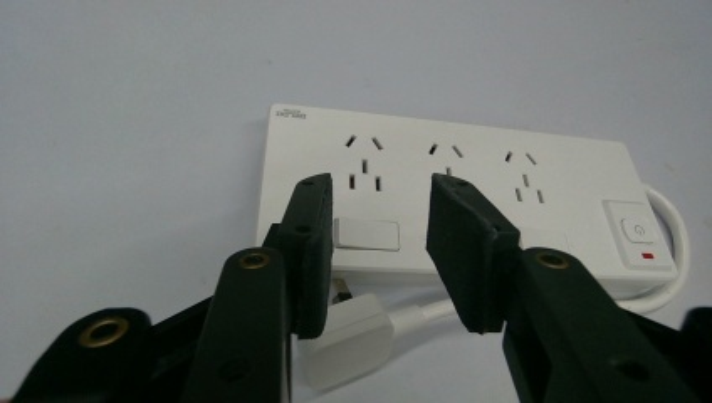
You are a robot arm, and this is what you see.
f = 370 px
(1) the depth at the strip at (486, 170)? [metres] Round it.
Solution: ~0.19 m
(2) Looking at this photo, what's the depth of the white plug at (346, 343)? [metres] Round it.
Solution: ~0.13 m
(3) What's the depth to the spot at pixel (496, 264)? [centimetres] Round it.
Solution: ~8 cm
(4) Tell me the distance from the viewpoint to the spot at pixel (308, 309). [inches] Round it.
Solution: ~3 in
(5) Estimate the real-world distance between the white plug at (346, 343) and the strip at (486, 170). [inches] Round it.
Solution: ~4 in
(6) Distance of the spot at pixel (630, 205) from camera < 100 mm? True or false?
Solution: false
